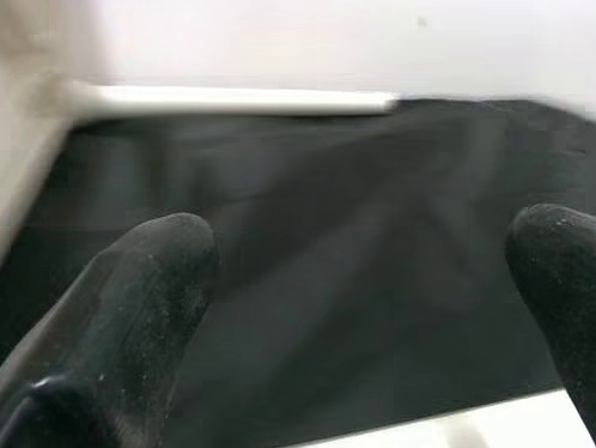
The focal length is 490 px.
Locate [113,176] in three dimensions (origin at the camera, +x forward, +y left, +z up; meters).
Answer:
(0.417, 0.155, 0.040)

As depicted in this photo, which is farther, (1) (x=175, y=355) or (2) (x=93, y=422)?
(1) (x=175, y=355)

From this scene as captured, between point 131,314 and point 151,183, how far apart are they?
357 millimetres

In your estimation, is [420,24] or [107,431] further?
[420,24]

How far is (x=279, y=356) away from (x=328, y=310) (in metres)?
0.04

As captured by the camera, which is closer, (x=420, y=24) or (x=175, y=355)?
(x=175, y=355)

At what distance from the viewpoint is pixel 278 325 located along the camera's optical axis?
0.25 metres

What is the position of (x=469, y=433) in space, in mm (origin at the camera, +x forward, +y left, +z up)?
(186, -66, -80)

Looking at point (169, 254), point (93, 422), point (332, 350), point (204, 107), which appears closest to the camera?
point (93, 422)

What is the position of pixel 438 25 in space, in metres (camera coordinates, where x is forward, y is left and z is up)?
(0.658, -0.196, 0.276)

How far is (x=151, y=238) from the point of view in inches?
3.16

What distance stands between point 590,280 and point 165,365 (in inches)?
2.58

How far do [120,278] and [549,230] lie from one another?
71 mm

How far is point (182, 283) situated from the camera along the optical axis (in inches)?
3.21

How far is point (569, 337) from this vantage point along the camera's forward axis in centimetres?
7.7

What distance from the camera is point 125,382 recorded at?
0.209 ft

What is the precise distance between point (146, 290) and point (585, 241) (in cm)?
6.8

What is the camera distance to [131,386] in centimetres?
6.5

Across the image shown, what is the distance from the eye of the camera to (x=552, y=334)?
3.25 inches

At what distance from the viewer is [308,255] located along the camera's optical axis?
1.019 ft

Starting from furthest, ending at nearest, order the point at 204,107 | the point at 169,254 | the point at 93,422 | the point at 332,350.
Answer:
the point at 204,107, the point at 332,350, the point at 169,254, the point at 93,422

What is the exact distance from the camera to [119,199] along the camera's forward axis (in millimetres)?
378
